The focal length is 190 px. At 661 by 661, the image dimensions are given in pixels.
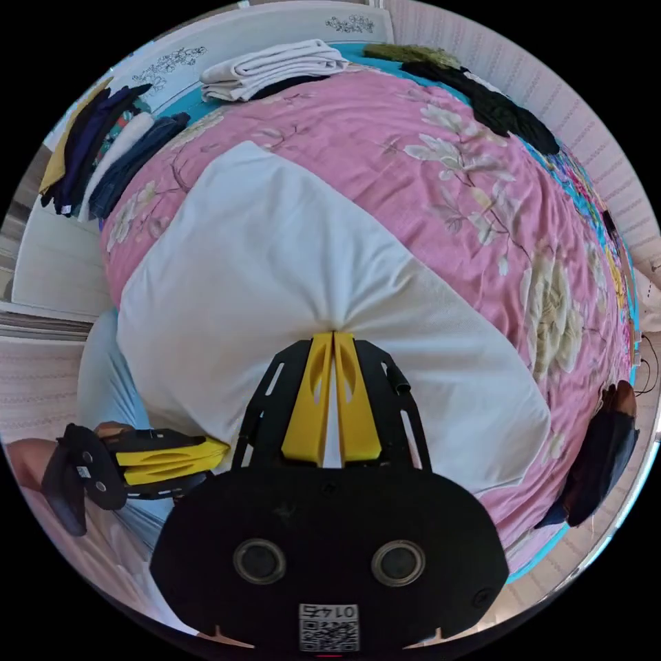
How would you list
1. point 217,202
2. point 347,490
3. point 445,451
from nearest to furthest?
1. point 347,490
2. point 445,451
3. point 217,202

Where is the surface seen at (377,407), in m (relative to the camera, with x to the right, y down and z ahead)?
(0.020, 0.028, 0.074)

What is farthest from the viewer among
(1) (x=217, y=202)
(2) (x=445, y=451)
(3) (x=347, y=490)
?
(1) (x=217, y=202)

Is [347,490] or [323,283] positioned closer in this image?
[347,490]

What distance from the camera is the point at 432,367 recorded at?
163mm

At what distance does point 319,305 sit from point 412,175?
209 mm

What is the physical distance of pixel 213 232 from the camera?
0.181 meters

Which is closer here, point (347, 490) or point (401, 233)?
point (347, 490)

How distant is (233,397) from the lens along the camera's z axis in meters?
0.175

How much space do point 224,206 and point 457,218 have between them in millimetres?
279

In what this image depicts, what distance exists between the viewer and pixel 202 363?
7.03 inches

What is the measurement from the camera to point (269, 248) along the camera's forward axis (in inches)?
6.98

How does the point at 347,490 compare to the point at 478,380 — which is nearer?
the point at 347,490

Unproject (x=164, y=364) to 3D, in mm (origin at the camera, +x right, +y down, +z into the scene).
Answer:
(-199, 33, 187)

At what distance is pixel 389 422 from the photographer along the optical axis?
6.8 cm

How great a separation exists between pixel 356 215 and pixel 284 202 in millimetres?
79

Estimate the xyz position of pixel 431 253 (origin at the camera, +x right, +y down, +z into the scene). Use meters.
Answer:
(0.108, -0.087, 0.174)

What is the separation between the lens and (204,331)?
179 millimetres

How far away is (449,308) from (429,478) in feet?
0.549

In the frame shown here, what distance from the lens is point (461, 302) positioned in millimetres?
167

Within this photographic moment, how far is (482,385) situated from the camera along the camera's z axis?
15.2cm

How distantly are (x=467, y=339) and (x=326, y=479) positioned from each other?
0.596 ft

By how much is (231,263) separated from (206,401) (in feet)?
0.487
